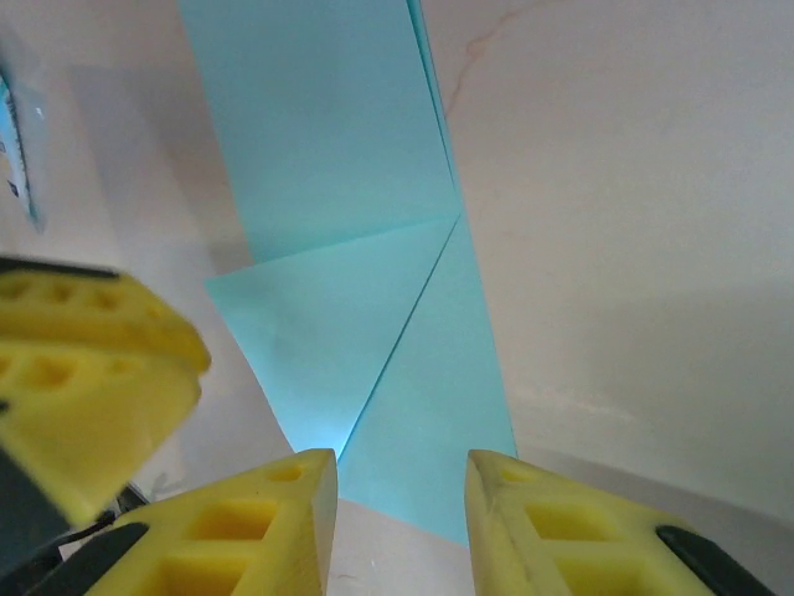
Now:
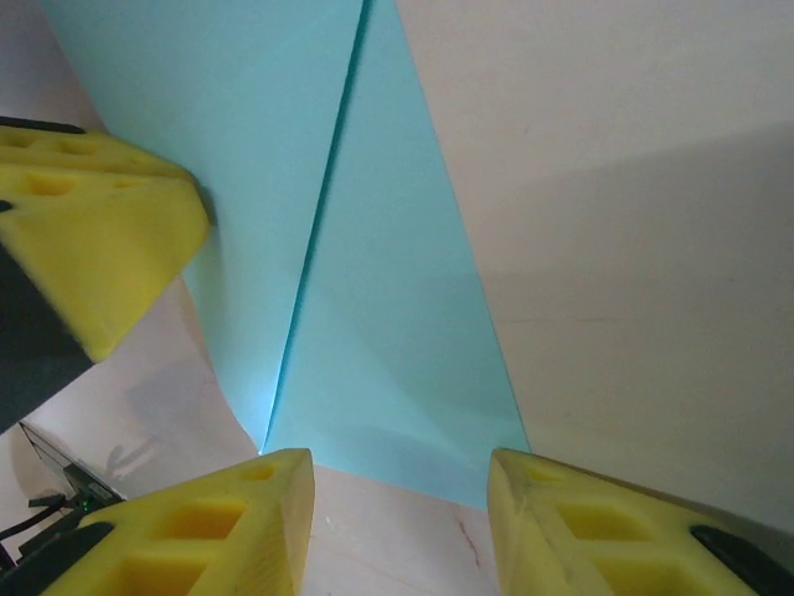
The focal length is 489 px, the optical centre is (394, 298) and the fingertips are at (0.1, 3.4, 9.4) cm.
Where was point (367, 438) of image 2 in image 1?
[416, 489]
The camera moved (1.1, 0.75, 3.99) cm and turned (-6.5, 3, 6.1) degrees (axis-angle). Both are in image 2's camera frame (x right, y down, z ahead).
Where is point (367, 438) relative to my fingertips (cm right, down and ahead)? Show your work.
Same point in image 1: (416, 489)
Lens distortion: small
Without the rotation = (416, 489) rotated by (6.5, -3, -6.1) degrees = (407, 425)
Shift in x = 407 - 367 = 40 px
Pixels from centre = 407 - 394 = 13 px
Depth = (focal length * move right - pixels from centre * move ahead) / shift = (489 * 1.1 - 13 * 3.99) / 40 = (537.9 - 51.87) / 40 = 486.03 / 40 = 12.2 cm
Right of the camera = (x - centre x) * depth / focal length = (367 - 394) * 12.2 / 489 = -0.7 cm
Down from the camera = (y - centre y) * depth / focal length = (438 - 298) * 12.2 / 489 = 3.5 cm
Offset = (right, down, depth) - fingertips = (-0.7, 3.5, 12.2) - (0.1, 3.4, 9.4) = (-0.8, 0.1, 2.8) cm
Between the fingers? no
